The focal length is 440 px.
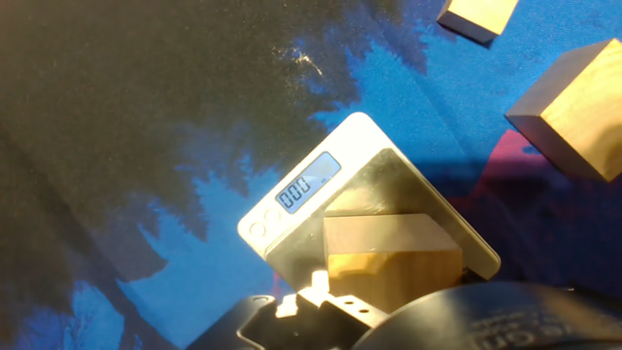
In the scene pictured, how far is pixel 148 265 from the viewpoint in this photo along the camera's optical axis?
0.936 ft

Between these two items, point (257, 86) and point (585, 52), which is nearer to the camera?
point (585, 52)

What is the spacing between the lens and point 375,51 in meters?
0.259

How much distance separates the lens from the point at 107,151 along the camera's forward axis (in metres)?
0.276

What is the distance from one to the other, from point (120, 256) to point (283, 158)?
0.124 metres

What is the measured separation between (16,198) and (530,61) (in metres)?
0.329

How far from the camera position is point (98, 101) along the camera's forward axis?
0.894ft

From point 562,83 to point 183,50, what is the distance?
8.25 inches

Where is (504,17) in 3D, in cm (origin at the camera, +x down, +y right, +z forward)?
(-8.1, 9.6, 22.5)

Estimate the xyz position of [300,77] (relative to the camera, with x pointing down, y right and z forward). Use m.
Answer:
(-0.060, -0.010, 0.263)

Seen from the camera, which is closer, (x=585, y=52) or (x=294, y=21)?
(x=585, y=52)

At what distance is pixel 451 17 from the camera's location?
0.767 ft

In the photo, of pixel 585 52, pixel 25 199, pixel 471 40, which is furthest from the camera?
pixel 25 199

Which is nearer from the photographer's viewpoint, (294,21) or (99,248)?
(294,21)

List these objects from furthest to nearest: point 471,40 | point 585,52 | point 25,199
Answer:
point 25,199 > point 471,40 > point 585,52

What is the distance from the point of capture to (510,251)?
10.63 inches

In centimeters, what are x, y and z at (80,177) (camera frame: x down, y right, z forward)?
(0.0, -15.0, 28.0)

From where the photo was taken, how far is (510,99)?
25.8 cm

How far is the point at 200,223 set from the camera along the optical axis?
279 millimetres

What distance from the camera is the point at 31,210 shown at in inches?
11.21

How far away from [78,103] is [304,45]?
0.475 ft

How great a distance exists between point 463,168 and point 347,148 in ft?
0.234

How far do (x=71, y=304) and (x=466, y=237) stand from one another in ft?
0.843
